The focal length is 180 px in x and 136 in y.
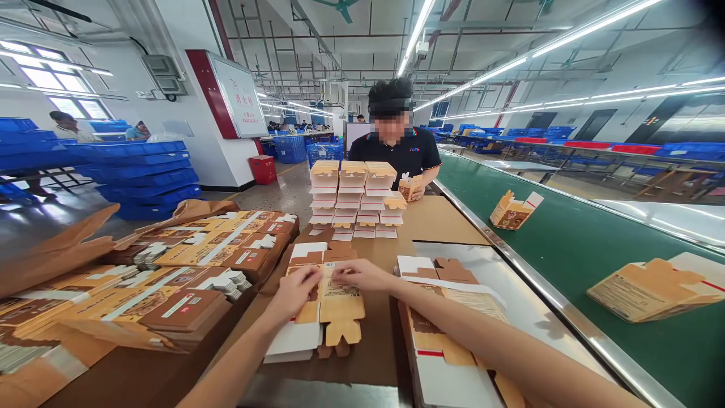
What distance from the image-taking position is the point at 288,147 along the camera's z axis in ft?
12.734

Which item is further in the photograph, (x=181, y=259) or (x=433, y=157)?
(x=433, y=157)

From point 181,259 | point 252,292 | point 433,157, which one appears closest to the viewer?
point 252,292

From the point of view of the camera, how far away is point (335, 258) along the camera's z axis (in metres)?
0.390

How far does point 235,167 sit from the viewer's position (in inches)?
90.77

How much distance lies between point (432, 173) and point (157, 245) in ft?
3.734

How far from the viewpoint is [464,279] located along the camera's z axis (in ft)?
1.075

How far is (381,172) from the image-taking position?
43.0cm

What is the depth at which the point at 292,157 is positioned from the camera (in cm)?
387.8

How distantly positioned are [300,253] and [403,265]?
22.7 centimetres

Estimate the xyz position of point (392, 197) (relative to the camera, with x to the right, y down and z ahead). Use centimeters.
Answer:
(11.3, -3.2, 58.0)

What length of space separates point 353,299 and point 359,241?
0.256 meters

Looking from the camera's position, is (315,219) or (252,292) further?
(315,219)

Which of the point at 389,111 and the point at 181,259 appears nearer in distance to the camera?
the point at 181,259

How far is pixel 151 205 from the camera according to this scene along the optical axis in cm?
188.0

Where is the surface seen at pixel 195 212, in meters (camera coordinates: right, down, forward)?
(-0.544, 0.033, 0.585)

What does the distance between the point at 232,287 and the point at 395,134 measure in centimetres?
91.1

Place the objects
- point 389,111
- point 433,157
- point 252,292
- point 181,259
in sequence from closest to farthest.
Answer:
point 252,292 → point 181,259 → point 389,111 → point 433,157

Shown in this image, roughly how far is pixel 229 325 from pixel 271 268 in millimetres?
145

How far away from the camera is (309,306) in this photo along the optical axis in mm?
291

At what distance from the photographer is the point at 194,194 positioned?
2064 mm

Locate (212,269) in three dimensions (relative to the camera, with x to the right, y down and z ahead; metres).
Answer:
(-0.330, 0.192, 0.397)

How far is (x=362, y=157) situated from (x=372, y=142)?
0.113 metres
